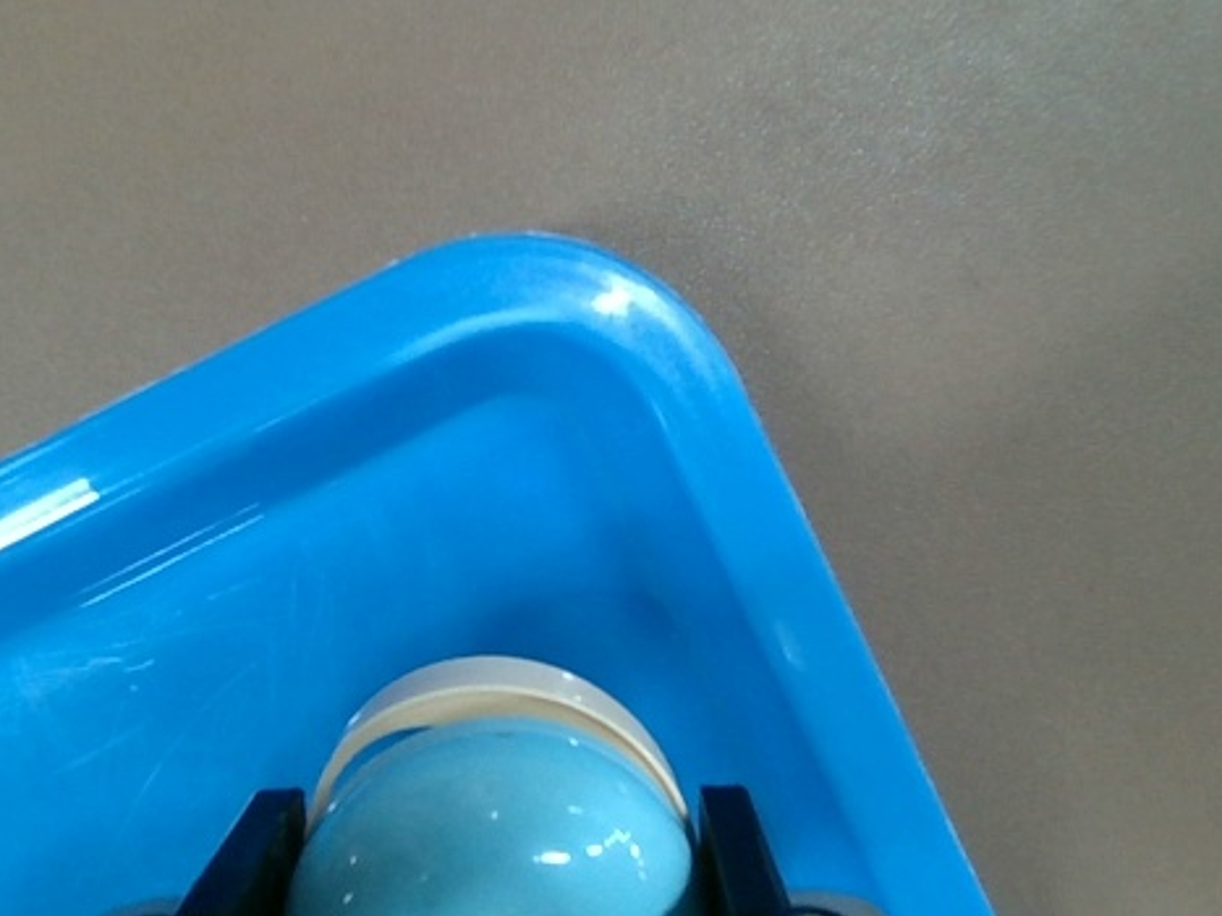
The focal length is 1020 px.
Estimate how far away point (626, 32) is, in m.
0.180
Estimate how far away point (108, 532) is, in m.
0.158
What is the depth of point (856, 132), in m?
0.182
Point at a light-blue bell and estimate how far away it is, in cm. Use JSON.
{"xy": [498, 875], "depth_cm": 12.0}
